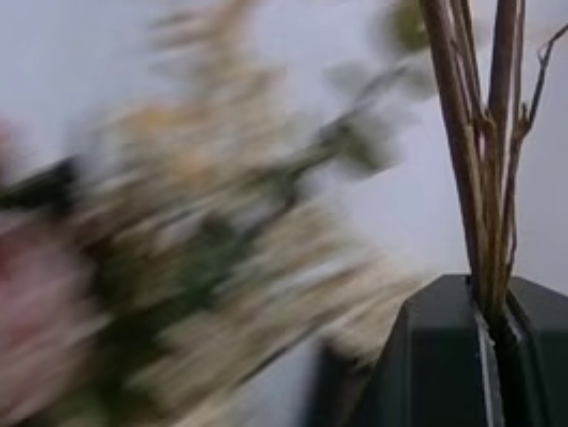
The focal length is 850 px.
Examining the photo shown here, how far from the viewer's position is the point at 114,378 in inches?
10.30

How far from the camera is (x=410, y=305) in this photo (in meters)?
0.079

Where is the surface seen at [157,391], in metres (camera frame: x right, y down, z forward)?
(-0.037, 0.054, 0.263)

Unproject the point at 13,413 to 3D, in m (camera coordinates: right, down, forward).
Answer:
(-0.077, 0.058, 0.257)

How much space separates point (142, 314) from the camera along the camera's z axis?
0.259 meters

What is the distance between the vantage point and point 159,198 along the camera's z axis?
0.261 meters

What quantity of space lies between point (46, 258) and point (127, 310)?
0.028m

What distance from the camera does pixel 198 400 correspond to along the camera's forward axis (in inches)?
10.50

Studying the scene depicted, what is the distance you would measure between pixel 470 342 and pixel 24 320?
19.4cm

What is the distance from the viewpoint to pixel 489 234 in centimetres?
8.6

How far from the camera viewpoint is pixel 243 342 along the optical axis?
267mm

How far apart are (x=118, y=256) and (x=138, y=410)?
0.048 metres

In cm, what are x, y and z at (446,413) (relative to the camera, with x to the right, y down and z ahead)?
(1.3, 1.6, 6.5)

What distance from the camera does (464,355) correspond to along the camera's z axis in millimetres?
71

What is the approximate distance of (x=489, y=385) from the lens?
68 millimetres
